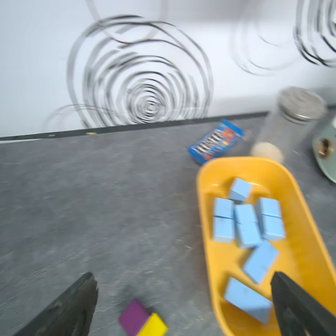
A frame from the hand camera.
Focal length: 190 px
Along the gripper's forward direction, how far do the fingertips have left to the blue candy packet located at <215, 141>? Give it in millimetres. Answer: 341 millimetres
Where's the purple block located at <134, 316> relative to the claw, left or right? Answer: left
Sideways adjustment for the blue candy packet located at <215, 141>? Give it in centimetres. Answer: right 7.3 centimetres
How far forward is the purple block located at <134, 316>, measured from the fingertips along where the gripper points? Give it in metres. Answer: 0.071 metres
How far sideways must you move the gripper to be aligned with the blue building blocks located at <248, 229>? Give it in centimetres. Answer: right 10.3 centimetres
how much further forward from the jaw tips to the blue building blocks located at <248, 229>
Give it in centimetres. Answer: 16.3 centimetres
